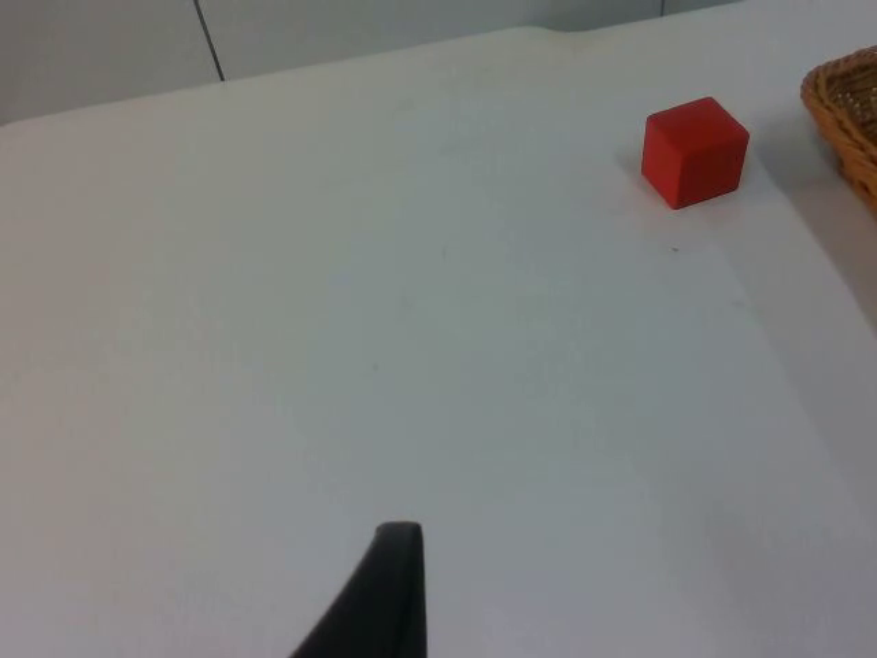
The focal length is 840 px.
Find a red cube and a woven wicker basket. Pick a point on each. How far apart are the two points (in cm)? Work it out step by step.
Red cube: at (695, 143), depth ≈ 54.7 cm
Woven wicker basket: at (839, 92), depth ≈ 56.5 cm
Gap in the image plane ≈ 10.8 cm
Depth gap = 56.5 − 54.7 = 1.8 cm
Straight-line distance = √(gap in the image plane² + depth gap²) = √(10.8² + 1.8²) = 10.9 cm
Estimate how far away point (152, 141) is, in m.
0.684
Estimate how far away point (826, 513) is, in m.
0.423
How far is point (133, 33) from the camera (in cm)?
69.1
